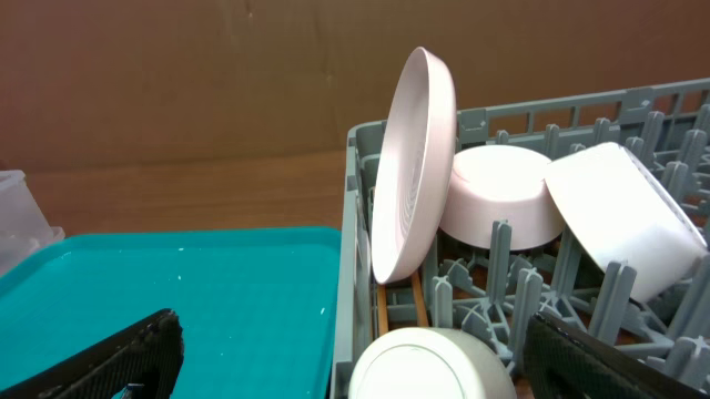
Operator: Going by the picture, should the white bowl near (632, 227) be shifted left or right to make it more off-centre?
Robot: Right
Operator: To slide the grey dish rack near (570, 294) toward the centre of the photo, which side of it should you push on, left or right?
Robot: Right
